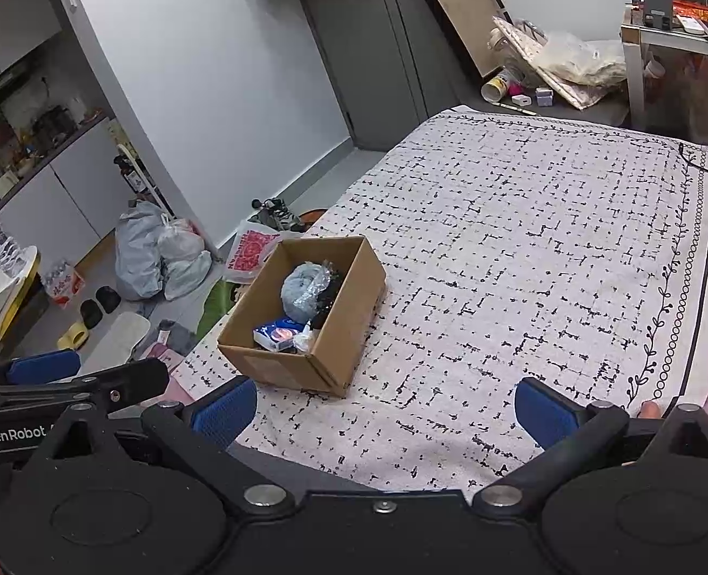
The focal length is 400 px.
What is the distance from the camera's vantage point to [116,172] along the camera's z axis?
2217mm

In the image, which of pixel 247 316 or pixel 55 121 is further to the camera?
pixel 55 121

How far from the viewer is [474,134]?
0.818 m

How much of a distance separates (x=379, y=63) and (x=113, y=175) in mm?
1810

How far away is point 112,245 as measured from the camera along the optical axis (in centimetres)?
224.8

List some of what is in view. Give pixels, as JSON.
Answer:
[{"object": "open cardboard box", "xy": [343, 271]}]

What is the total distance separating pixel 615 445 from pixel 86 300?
7.345ft

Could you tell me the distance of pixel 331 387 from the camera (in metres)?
0.474

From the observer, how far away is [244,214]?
1.699 meters

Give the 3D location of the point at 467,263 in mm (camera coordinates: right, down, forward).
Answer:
(163, -34, 568)

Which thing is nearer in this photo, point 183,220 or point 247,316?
point 247,316

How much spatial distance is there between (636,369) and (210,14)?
171.4cm

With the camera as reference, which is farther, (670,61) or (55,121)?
(55,121)

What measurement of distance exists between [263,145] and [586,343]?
5.168 feet

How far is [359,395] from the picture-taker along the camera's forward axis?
48.4cm

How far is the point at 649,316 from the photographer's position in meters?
0.393

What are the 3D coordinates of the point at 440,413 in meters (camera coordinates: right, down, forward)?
(0.094, 0.139, 0.423)

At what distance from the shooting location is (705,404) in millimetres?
290
